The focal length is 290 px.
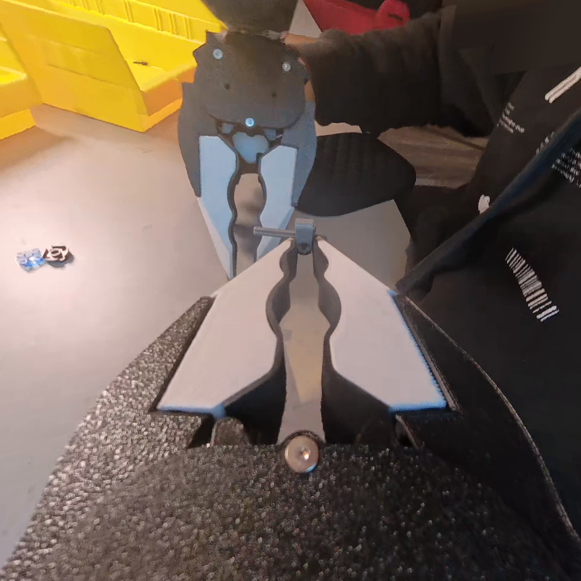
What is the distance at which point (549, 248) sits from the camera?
0.138 meters

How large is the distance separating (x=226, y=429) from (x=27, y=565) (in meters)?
0.032

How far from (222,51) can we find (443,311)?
0.744 ft

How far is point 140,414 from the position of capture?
0.219 ft

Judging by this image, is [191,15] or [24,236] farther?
[191,15]

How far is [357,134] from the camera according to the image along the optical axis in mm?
372

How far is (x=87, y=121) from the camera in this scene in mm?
344

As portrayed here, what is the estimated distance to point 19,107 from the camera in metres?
0.287

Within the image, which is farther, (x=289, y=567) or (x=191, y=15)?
(x=191, y=15)

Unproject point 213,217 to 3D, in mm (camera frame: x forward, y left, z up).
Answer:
(204, 53, 53)

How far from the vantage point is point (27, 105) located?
29.2 cm

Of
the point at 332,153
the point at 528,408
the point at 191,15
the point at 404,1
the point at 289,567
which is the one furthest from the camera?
the point at 404,1

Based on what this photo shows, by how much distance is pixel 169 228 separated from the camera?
10.16 inches

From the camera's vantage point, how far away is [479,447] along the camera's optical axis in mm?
57

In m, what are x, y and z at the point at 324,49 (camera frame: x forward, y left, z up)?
(0.257, -0.032, 0.231)

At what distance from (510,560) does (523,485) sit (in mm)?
15

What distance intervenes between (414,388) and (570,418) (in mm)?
119

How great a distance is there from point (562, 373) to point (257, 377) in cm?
14.5

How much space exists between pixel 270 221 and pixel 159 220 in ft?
0.383

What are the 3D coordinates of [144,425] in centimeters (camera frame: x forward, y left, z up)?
(6.5, 3.0, -2.8)

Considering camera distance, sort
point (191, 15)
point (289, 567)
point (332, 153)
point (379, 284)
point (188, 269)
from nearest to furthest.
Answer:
1. point (289, 567)
2. point (379, 284)
3. point (188, 269)
4. point (332, 153)
5. point (191, 15)

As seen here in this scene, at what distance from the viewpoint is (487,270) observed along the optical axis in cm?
17.1

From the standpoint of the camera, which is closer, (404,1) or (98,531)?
(98,531)
